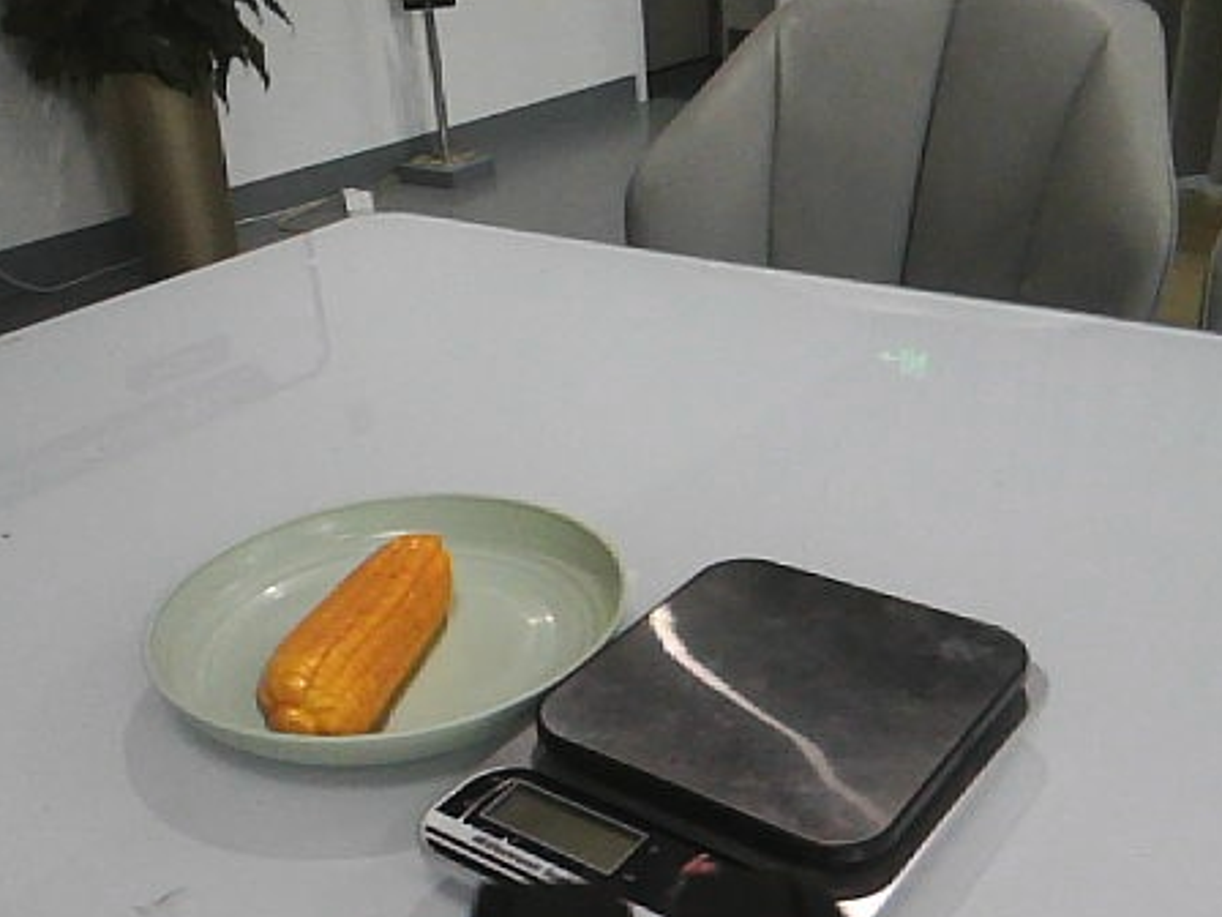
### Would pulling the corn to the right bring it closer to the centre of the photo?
Yes.

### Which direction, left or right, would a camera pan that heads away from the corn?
Right.

